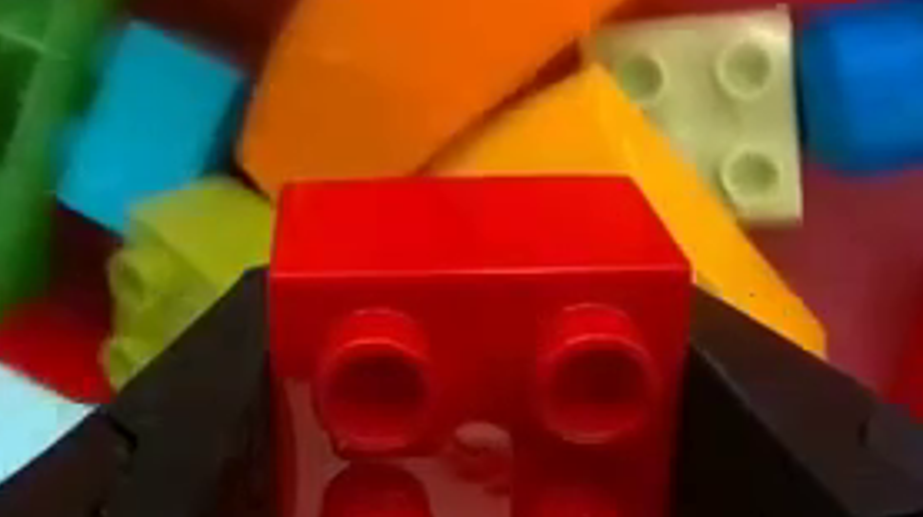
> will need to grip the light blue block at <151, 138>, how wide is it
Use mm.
approx. 22 millimetres
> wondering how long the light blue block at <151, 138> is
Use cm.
approx. 3.1 centimetres
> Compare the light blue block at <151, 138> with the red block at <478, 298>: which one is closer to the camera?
the red block
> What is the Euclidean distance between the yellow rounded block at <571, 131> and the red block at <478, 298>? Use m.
approx. 0.076 metres
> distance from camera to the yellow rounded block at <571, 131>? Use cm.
approx. 15.6 centimetres
